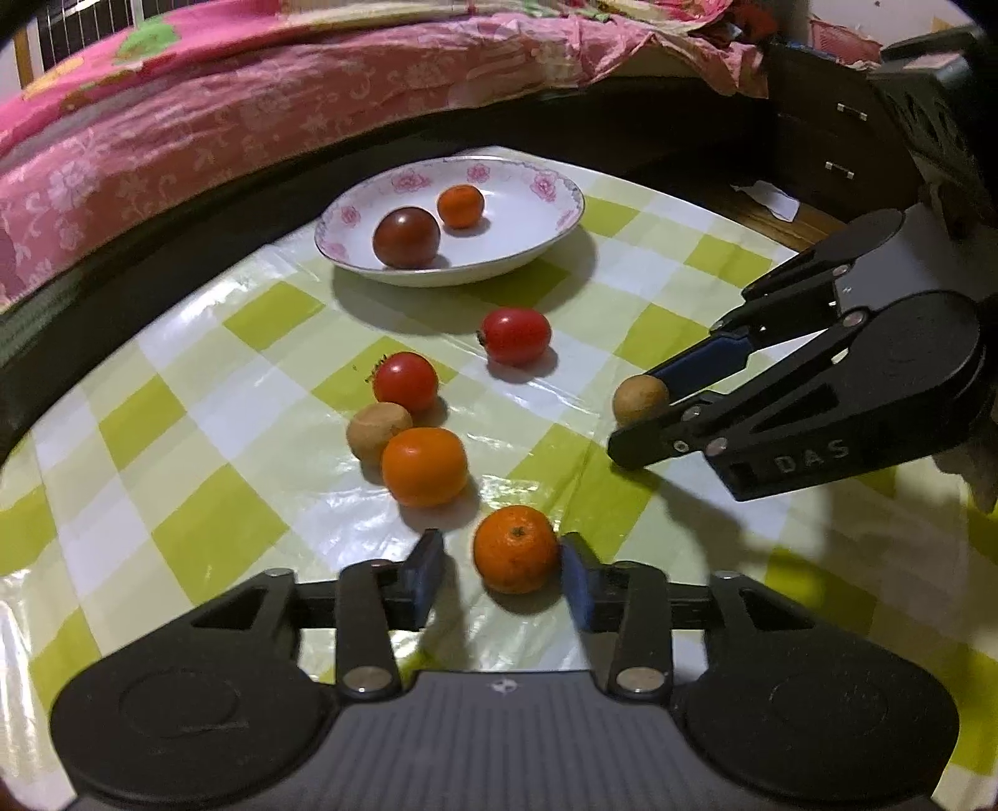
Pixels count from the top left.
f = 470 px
Give me the range from the camera to the orange at x=514, y=547.
(a) 298 mm (b) 137 mm (c) 202 mm (d) 93 mm
-> (b) 137 mm
Of the two, the dark red tomato at x=514, y=336 and the small tan fruit at x=375, y=423, which is closest to the camera?
(a) the small tan fruit (b) the dark red tomato
-> (a) the small tan fruit
How wide is the dark red tomato at x=514, y=336 where the fingers would close on it?
(a) 12 mm (b) 36 mm (c) 21 mm
-> (b) 36 mm
